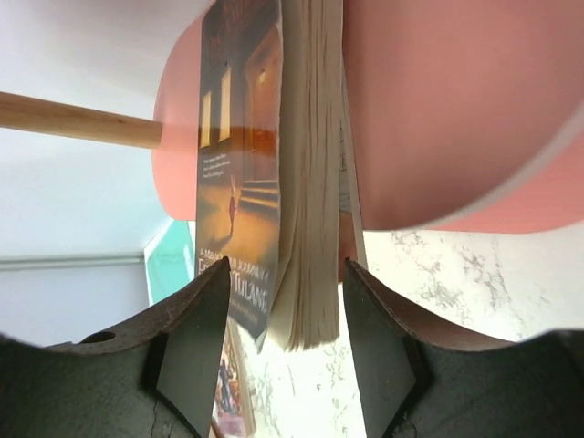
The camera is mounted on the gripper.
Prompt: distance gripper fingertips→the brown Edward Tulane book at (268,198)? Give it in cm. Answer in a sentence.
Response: It measures 3.6 cm.

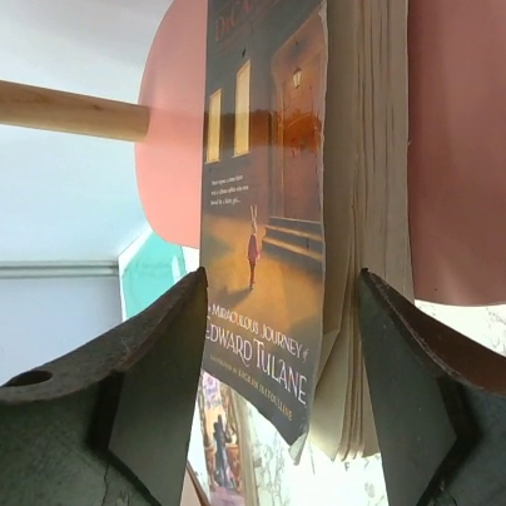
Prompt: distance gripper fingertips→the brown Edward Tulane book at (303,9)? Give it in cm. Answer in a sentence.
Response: It measures 9.3 cm.

